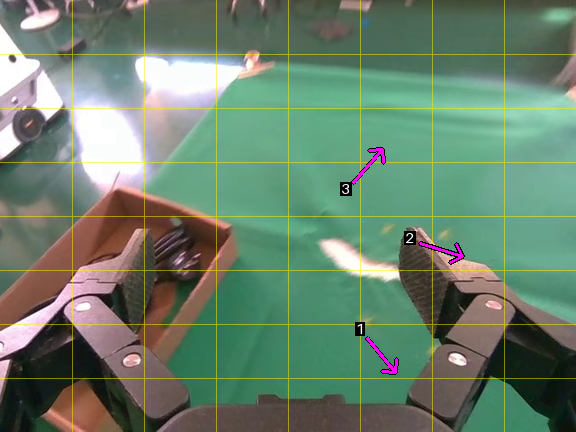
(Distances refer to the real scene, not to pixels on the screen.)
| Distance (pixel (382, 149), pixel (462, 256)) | 19.5 centimeters |
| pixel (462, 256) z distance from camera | 44.9 centimeters |
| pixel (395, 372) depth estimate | 37.1 centimeters |
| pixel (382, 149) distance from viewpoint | 57.1 centimeters |
